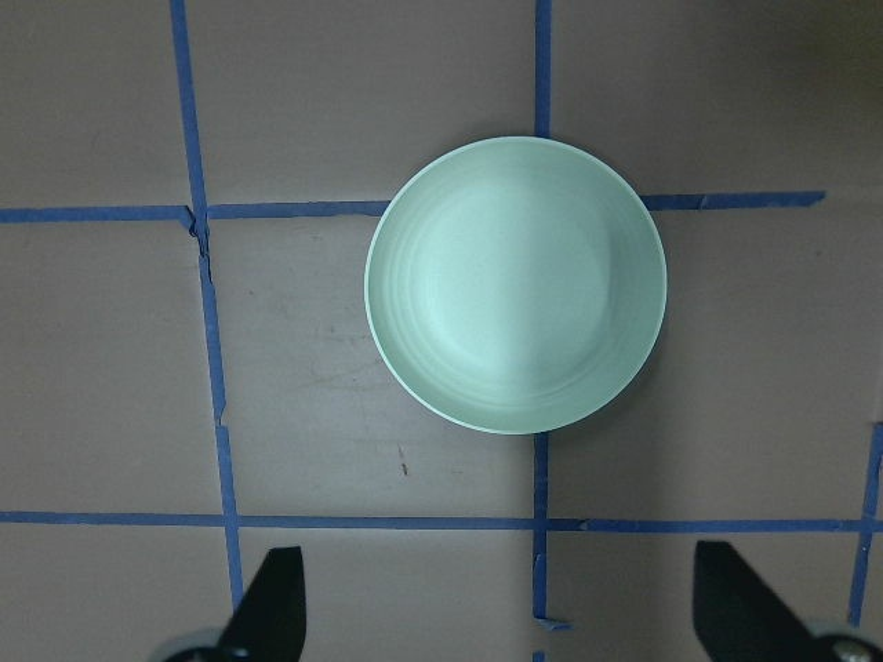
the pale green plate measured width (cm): 20.0
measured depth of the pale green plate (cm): 44.4
